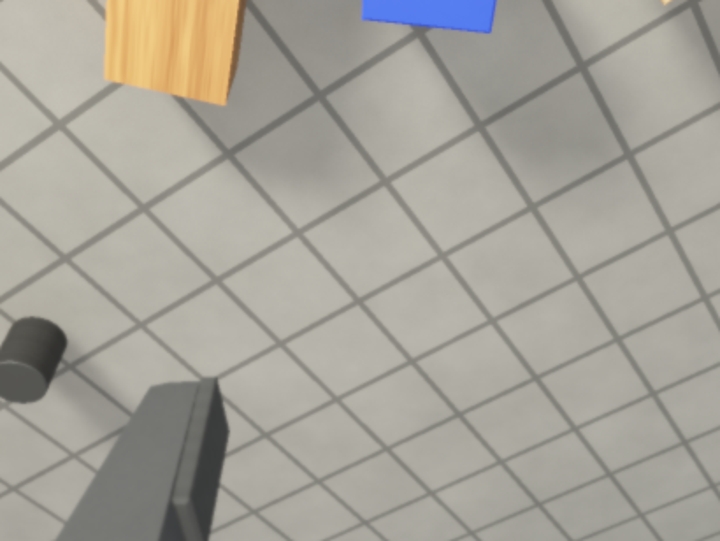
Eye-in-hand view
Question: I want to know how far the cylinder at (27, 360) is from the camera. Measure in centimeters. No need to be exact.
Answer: Roughly 40 centimeters from the viewpoint.

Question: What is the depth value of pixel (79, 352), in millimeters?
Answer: Estimated at 434 millimeters.

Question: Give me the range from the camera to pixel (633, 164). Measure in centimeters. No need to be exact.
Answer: About 36 centimeters from the camera.

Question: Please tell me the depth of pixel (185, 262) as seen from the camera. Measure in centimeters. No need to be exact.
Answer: Pixel (185, 262) sits about 40 centimeters away.

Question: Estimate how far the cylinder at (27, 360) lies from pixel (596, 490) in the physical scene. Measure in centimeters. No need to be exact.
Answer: My estimate is 33 centimeters.

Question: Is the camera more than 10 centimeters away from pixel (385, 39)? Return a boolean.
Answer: True

